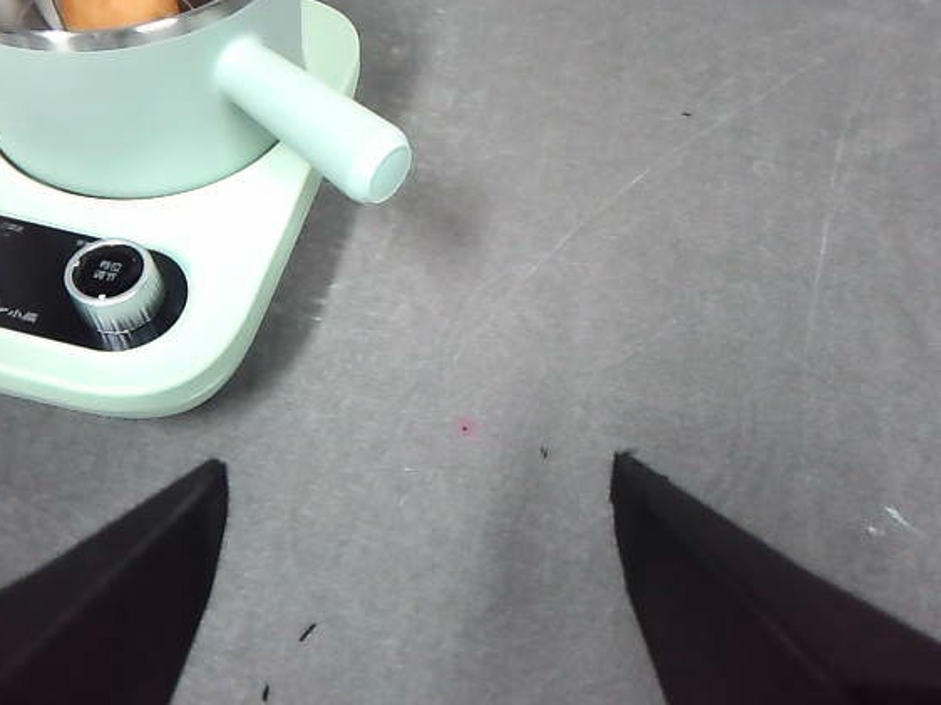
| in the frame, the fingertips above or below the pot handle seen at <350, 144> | Below |
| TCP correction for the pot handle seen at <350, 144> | Left by 1.0 inches, up by 1.0 inches |
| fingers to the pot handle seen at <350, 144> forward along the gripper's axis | 6.9 inches |
